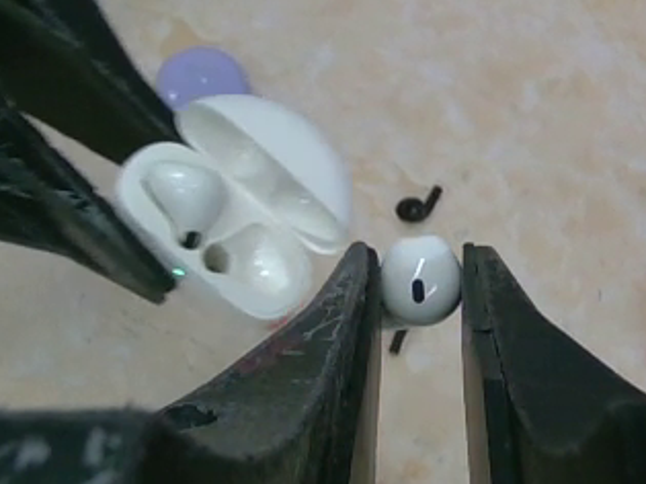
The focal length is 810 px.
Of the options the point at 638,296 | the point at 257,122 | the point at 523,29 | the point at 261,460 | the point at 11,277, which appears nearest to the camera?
the point at 261,460

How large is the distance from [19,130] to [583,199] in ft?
1.25

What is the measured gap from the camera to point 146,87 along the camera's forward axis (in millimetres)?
189

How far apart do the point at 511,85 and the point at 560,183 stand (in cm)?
7.3

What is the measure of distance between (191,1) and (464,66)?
171 mm

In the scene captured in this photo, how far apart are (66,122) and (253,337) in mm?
222

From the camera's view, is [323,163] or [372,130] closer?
[323,163]

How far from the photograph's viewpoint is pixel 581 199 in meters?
0.48

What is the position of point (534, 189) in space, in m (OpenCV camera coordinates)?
(0.129, -0.031, 0.479)

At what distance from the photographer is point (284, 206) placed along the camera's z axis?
181 mm

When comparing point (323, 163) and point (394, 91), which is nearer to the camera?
point (323, 163)

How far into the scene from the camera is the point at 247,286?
0.18 meters

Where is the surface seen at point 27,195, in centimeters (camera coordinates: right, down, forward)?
(-6.3, -1.1, 18.4)

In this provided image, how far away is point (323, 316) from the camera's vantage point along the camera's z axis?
0.355 ft

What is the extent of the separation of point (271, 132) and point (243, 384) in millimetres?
95

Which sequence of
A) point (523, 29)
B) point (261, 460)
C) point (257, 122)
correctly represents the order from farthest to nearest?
point (523, 29) > point (257, 122) > point (261, 460)

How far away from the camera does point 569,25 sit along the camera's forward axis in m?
0.53

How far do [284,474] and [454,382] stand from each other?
15.55 inches

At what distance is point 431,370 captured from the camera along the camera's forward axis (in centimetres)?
42.9

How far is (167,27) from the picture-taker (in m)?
0.47

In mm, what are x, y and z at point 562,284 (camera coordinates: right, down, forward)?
(140, 25, 461)

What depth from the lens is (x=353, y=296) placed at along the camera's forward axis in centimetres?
11.7

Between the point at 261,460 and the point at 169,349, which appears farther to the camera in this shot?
the point at 169,349
